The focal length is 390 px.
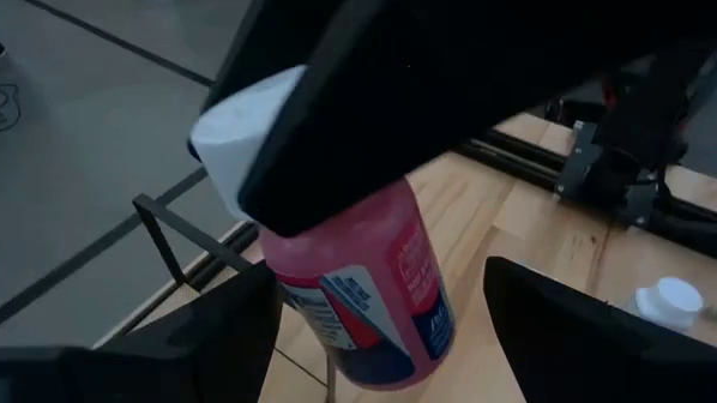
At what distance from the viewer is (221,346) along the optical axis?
0.065m

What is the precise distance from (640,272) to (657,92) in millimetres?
225

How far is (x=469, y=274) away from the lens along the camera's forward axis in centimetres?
49.2

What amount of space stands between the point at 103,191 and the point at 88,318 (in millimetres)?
657

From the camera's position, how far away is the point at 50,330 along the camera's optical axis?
1.294 meters

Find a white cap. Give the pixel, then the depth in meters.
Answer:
[240,134], 0.064 meters

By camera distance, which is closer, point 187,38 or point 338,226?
point 338,226

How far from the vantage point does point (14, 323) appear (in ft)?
4.283

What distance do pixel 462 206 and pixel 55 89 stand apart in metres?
2.726

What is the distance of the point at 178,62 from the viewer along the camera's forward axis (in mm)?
2580

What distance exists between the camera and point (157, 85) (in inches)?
93.57

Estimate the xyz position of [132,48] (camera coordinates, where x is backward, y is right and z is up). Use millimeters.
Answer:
(-2699, -1580, 1067)

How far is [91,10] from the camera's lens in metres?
3.124

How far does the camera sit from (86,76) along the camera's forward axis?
2.438 meters

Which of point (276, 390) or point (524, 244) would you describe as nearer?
point (276, 390)

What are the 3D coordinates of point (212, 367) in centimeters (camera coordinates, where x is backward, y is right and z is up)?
(-6.3, -2.4, -2.7)

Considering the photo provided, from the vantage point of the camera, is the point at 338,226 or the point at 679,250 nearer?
the point at 338,226

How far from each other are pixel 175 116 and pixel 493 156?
2012 millimetres
